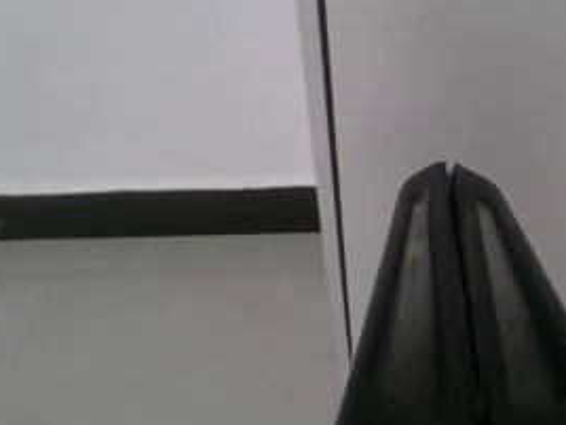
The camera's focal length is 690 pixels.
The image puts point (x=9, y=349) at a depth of 24 inches.
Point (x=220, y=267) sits 24 inches from the camera.
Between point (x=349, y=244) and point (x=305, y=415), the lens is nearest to point (x=349, y=244).
